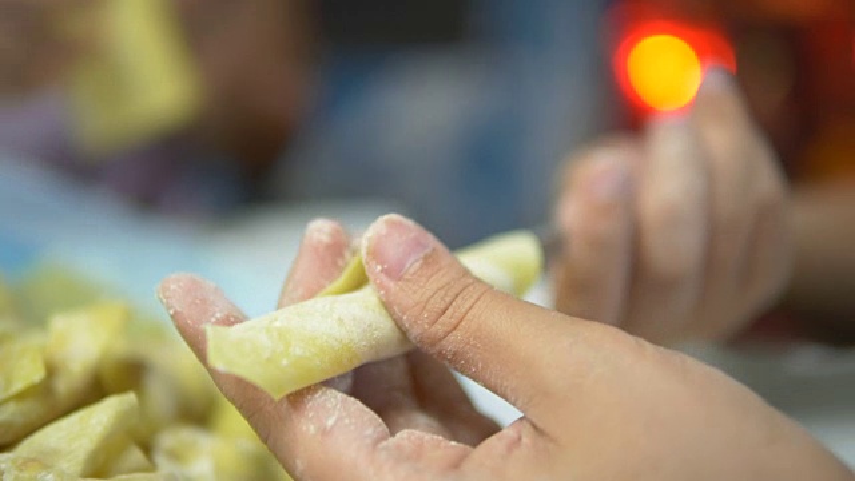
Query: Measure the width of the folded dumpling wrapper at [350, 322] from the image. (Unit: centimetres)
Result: 2.1 centimetres
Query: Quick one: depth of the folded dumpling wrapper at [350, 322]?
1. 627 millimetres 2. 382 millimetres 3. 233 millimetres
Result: 2
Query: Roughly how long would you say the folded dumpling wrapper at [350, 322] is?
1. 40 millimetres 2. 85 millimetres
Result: 2
